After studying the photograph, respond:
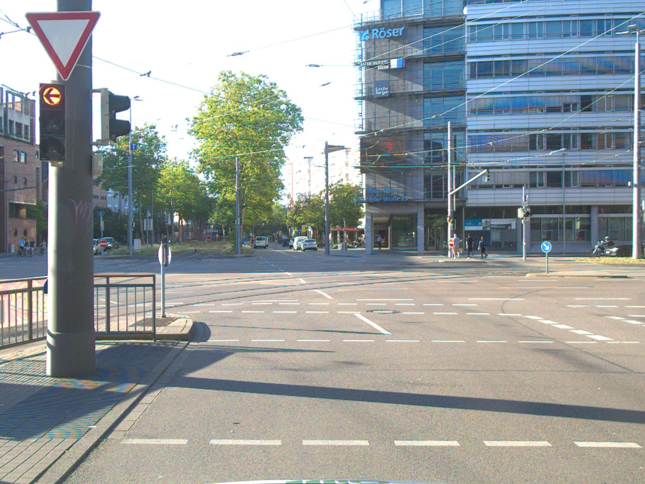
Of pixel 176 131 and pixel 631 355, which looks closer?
pixel 631 355

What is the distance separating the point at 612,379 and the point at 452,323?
16.3 feet

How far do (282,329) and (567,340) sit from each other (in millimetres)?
4692

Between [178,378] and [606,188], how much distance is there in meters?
59.4

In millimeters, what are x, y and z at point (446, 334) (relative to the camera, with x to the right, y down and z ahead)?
(2062, 1479, 10938)

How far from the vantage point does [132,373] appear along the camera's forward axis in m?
7.46

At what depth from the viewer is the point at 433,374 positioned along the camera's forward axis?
7720mm

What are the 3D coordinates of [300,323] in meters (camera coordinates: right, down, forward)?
(-0.41, 1.43, 12.01)

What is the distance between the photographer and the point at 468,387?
23.0 feet

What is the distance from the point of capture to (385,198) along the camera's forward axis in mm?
62771

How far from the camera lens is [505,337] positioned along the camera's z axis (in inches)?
417

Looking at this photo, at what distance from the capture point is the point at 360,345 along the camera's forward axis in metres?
9.58

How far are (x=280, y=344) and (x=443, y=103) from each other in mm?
56481

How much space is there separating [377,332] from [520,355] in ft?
9.14

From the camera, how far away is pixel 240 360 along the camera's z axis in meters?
8.47

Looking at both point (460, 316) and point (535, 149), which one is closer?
point (460, 316)

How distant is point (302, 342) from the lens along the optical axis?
393 inches

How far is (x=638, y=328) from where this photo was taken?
1201 cm

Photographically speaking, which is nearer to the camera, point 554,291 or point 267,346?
point 267,346

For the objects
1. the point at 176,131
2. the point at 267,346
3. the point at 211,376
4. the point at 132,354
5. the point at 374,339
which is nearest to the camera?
the point at 211,376

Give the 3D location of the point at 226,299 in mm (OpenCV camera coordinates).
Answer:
(-2575, 1461, 17389)

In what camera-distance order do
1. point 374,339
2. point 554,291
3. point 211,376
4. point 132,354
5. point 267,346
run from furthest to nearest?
point 554,291 → point 374,339 → point 267,346 → point 132,354 → point 211,376

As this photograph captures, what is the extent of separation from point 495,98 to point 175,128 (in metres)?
44.0
